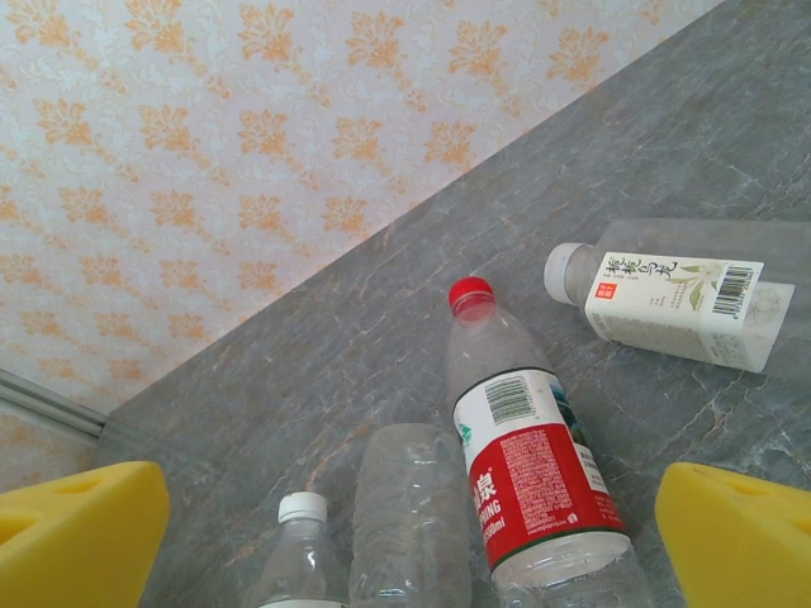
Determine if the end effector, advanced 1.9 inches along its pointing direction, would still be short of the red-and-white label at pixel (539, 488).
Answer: Yep.
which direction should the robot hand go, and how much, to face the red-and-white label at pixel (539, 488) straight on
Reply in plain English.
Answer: The move is 2.3 inches to the right and 4.0 inches down.
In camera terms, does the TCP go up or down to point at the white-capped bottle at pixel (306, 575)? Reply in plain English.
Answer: The answer is down.
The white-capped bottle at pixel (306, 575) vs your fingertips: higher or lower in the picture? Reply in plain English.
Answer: In the picture, the white-capped bottle at pixel (306, 575) appears lower than the fingertips.
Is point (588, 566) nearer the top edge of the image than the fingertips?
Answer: Nope.
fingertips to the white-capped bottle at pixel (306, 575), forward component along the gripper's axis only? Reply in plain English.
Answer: Still 4.7 inches.
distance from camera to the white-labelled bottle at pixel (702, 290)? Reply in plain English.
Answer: It's 9.4 inches away.
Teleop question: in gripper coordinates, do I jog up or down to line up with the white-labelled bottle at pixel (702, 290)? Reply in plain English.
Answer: In the gripper's own frame, pointing straight at the white-labelled bottle at pixel (702, 290) requires the gripper to move down.
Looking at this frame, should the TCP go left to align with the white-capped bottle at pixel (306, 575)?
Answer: Yep.
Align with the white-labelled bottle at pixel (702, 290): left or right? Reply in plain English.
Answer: Right, judging by the image.
